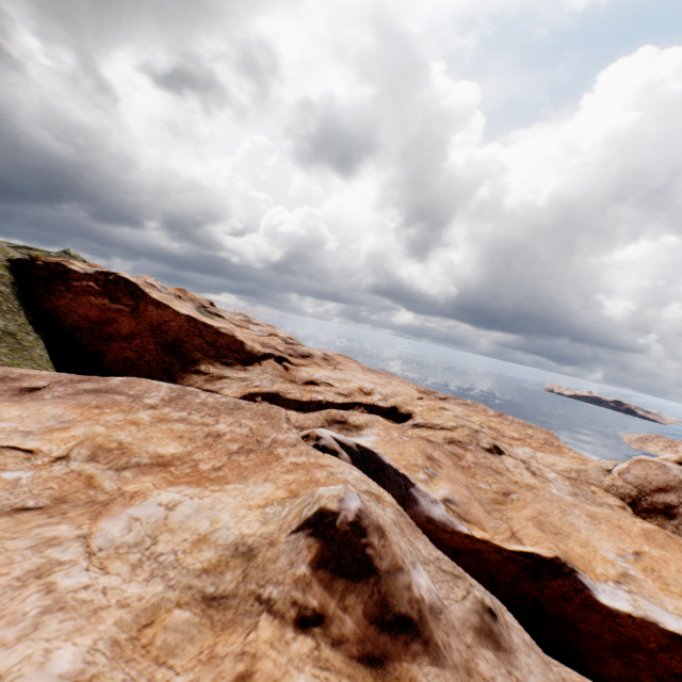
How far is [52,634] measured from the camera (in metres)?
7.88

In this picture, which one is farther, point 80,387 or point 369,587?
point 80,387

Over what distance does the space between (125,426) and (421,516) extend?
636 inches

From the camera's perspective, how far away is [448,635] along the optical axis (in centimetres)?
1036

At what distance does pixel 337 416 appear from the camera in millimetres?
24734

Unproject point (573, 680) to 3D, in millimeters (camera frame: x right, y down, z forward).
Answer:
(8162, 11897, 11953)

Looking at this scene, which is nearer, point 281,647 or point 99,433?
point 281,647

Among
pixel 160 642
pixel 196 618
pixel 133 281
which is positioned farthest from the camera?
pixel 133 281

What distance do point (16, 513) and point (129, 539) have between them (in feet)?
12.8

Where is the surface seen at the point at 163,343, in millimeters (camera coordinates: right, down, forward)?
(-17512, 263, 33656)

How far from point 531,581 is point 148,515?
1832 cm

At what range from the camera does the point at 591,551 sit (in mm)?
20109

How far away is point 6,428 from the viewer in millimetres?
15539

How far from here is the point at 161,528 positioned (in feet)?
39.9

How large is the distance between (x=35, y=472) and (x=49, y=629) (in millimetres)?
7853

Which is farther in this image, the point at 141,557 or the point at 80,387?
the point at 80,387

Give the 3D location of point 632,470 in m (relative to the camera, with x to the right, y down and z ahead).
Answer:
(30.64, 13.61, 35.84)

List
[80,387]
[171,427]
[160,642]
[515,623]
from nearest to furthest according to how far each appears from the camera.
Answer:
[160,642], [515,623], [171,427], [80,387]

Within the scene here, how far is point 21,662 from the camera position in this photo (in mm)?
7145

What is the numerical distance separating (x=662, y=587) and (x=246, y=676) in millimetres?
22129

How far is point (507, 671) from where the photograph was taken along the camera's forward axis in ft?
34.7

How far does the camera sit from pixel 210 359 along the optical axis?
36344mm

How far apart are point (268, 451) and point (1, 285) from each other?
3006 centimetres
